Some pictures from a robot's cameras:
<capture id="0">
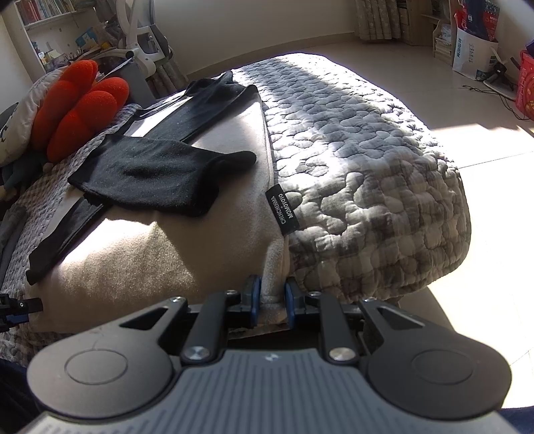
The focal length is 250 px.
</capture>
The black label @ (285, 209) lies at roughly 164 millimetres from the camera.
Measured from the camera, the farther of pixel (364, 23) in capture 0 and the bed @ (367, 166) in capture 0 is pixel (364, 23) in capture 0.
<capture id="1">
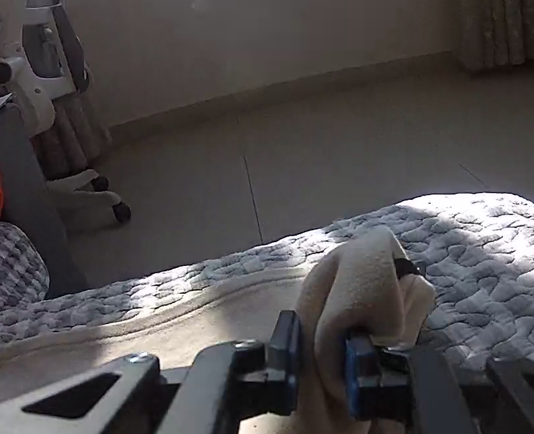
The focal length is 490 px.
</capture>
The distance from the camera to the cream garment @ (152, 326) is 330 millimetres.
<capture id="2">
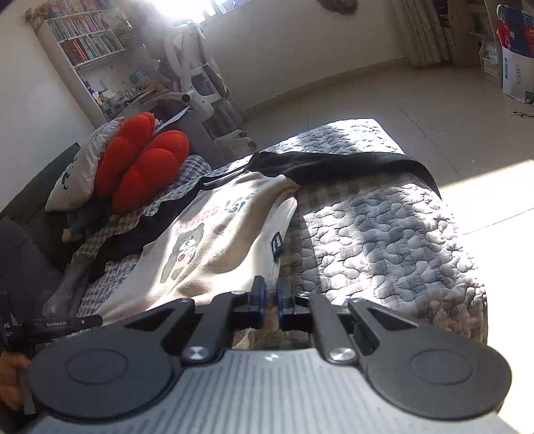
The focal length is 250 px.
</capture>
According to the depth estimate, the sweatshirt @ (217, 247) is 347 millimetres from the camera.
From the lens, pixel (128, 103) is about 1275 millimetres away.
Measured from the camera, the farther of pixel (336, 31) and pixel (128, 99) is pixel (336, 31).
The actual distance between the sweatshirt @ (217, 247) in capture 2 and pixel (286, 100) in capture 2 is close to 2180 millimetres.
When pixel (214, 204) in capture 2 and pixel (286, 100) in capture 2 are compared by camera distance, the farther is pixel (286, 100) in capture 2.
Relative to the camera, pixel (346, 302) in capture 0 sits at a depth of 163 millimetres.
